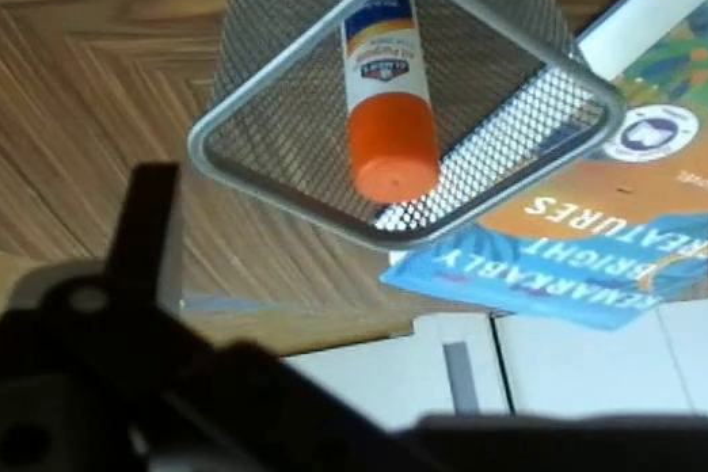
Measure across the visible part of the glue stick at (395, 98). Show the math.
Physical size ~ 2.6 cm
Edge pixels: (348, 106), (429, 93)
Size in the image = sqrt((429 - 348)**2 + (106 - 93)**2) = 82 px
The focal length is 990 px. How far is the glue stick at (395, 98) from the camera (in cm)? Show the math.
Depth = focal length * physical size / size in the image = 990 * 2.6 / 82 = 31.4 cm
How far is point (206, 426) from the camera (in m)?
0.09
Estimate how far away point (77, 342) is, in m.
0.11
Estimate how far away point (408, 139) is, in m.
0.30
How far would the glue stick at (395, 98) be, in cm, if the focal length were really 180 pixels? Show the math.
Depth = focal length * physical size / size in the image = 180 * 2.6 / 82 = 5.7 cm
